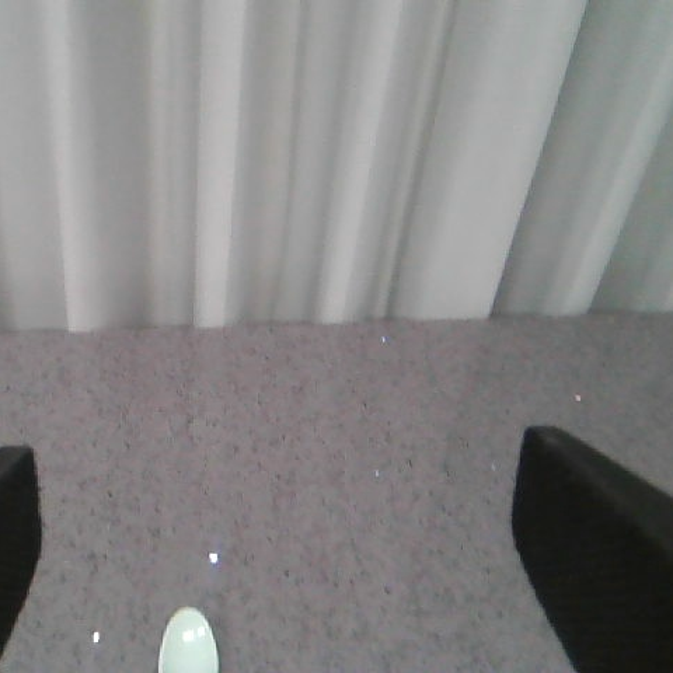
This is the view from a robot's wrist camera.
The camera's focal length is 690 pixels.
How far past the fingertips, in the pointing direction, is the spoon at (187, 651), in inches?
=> The spoon at (187, 651) is 7.8 in ahead.
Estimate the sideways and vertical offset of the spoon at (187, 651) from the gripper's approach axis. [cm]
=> Move 4.4 cm to the left and 25.5 cm down.
